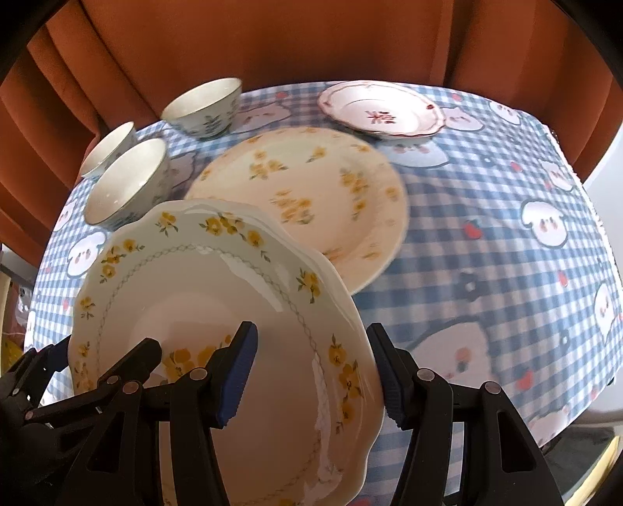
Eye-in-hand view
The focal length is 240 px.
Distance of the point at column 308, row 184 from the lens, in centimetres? 23.1 centimetres
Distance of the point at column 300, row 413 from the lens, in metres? 0.103 metres
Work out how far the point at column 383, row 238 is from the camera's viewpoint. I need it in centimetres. 17.0 centimetres
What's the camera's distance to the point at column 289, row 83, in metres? 0.356 metres
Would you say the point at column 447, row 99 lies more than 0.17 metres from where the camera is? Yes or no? Yes
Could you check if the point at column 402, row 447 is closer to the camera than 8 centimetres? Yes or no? No
